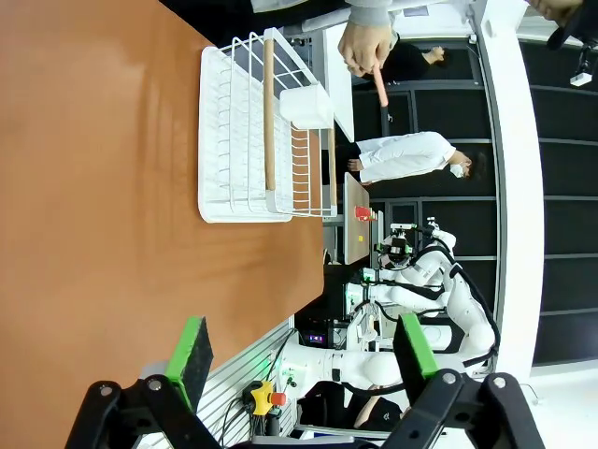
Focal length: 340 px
I want to know how far the spot at <418, 19> is from the spot at <488, 273>.
A: 1.1 meters
B: 0.6 meters
C: 3.5 meters
D: 2.0 meters
C
What's the depth to the spot at <521, 307>?
A: 7.2 meters
B: 3.4 meters
B
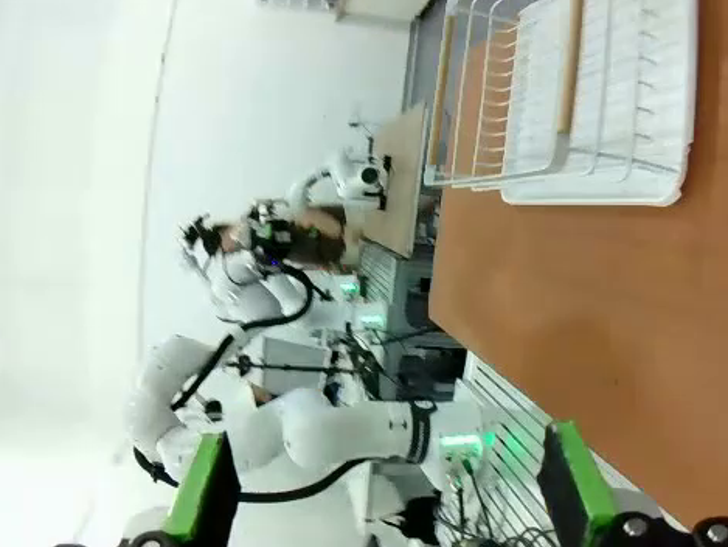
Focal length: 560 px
I want to know how far the spot at <137, 42> is from the spot at <11, 257>.
A: 1.7 meters
B: 2.6 meters
B
What's the depth to the spot at <169, 13>?
A: 5.2 meters
B: 9.2 meters
A
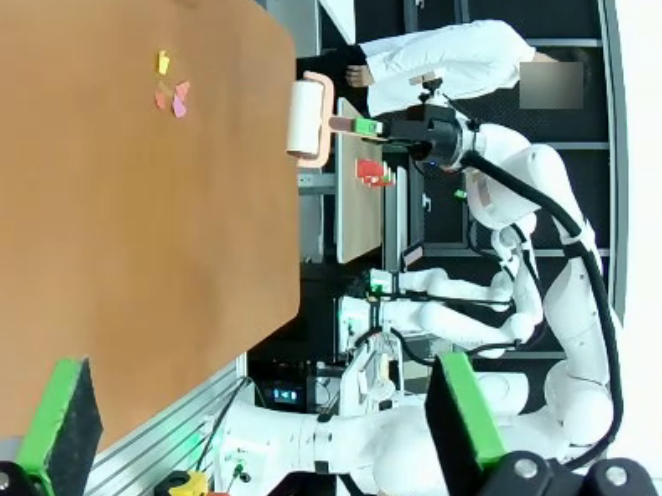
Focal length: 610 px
I want to know how far the spot at <39, 196> is from the spot at <441, 235>.
A: 6.0 meters
B: 3.8 meters
B
What's the depth to the spot at <39, 196>?
A: 0.9 meters
B: 1.9 meters
C: 0.4 meters
D: 4.1 meters
C
